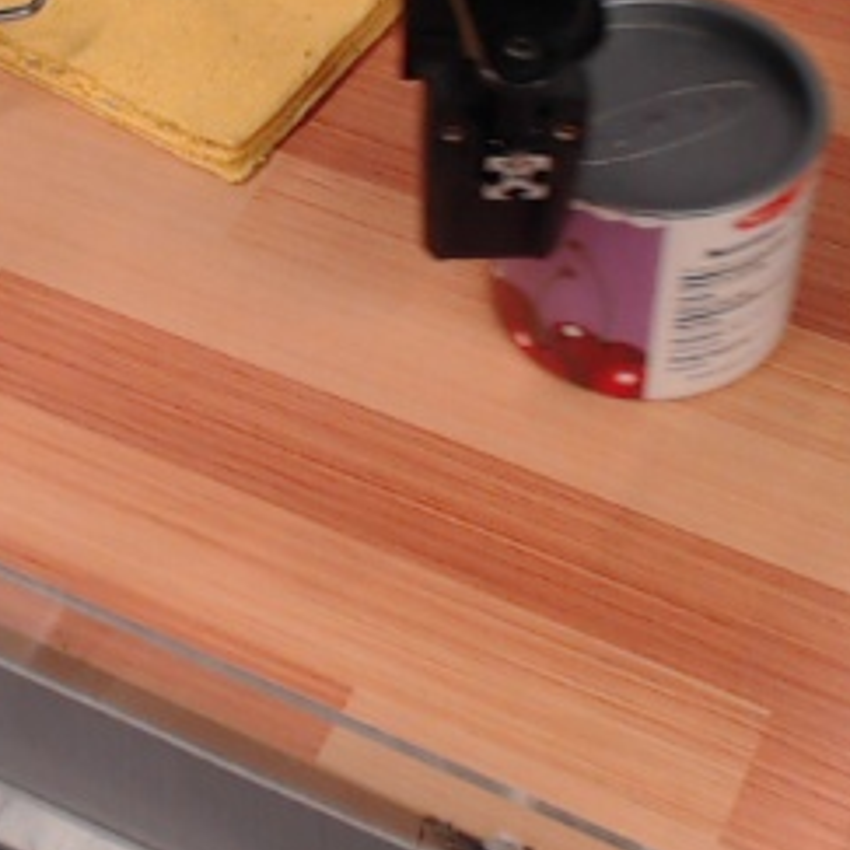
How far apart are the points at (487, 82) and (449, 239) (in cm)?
4.2
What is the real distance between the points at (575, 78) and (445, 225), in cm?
4.1
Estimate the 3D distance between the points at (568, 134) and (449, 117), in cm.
2.2
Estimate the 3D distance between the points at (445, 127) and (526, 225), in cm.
4.0
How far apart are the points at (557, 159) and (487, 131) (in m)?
0.015
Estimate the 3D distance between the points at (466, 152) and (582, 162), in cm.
2.1
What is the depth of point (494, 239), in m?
0.408
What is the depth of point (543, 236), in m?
0.408
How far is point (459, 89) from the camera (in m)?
0.373
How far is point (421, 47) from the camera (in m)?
0.454
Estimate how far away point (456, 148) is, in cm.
37.8
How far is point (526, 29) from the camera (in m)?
0.361
